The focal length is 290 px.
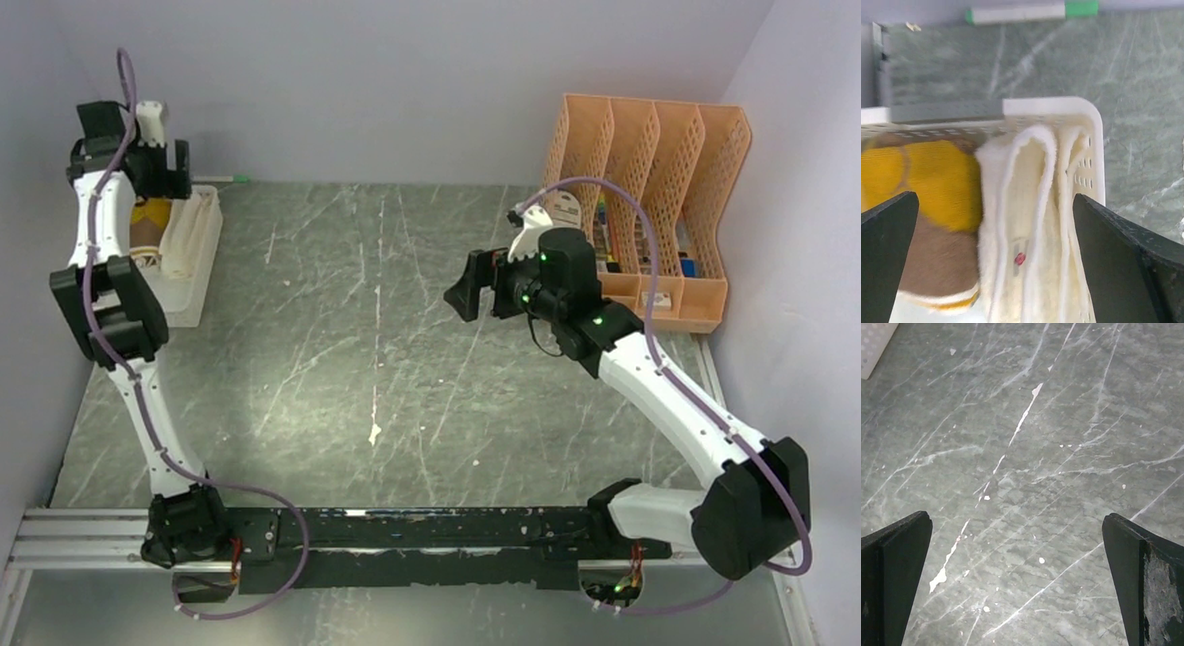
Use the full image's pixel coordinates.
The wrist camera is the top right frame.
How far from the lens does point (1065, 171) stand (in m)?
0.214

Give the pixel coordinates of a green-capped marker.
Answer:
[1032,11]

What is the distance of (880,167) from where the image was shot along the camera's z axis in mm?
212

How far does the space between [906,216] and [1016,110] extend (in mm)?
101

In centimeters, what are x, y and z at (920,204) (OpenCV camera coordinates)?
(-7.5, 3.2, 21.0)

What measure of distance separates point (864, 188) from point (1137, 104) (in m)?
0.246

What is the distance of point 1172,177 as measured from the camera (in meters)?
0.276

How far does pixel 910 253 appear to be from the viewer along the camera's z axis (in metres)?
0.214

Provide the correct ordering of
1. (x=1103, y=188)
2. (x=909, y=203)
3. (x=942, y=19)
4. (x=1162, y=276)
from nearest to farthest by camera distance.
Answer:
(x=1162, y=276), (x=909, y=203), (x=1103, y=188), (x=942, y=19)

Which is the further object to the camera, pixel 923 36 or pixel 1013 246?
pixel 923 36

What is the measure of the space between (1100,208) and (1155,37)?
0.225 metres

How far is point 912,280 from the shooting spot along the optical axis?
0.712 ft

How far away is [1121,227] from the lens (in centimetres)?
9.8

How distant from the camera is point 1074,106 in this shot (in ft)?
0.638

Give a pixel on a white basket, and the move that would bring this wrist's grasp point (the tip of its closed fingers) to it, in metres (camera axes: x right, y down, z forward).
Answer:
[1045, 106], offset (0.029, -0.055, 0.047)

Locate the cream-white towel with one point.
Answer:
(1032, 222)

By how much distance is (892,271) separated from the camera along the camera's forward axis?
0.113 meters

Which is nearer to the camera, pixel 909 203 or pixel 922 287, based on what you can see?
pixel 909 203

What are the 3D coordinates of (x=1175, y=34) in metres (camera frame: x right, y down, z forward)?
(0.141, -0.118, 0.274)

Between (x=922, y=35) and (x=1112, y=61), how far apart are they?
182 millimetres
